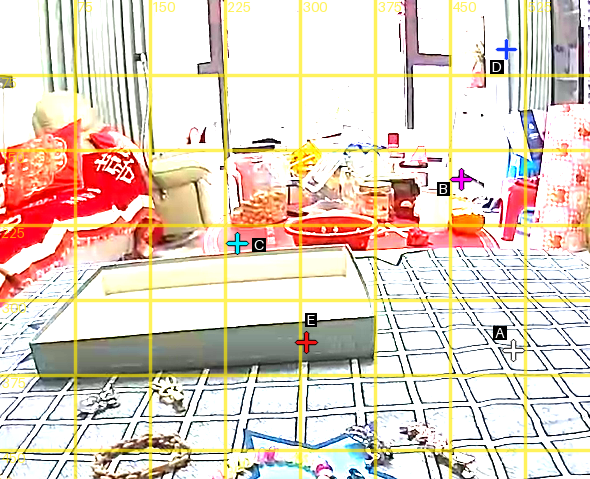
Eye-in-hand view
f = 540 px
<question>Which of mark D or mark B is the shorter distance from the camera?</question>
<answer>mark D</answer>
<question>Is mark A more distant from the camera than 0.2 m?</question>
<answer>yes</answer>
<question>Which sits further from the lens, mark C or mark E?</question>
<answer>mark C</answer>
